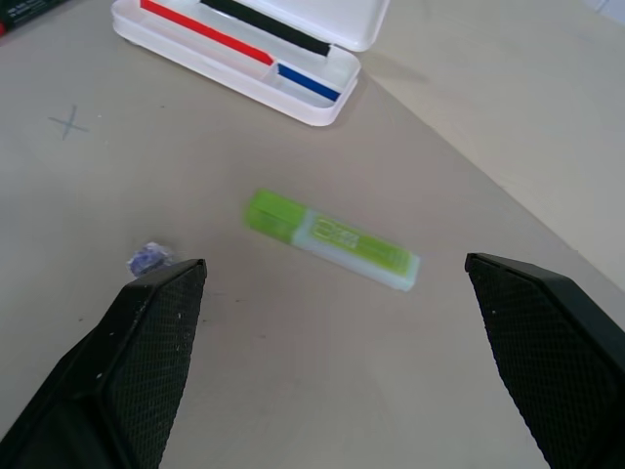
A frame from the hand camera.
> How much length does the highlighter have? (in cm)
10.5 centimeters
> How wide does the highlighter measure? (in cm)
2.2 centimeters
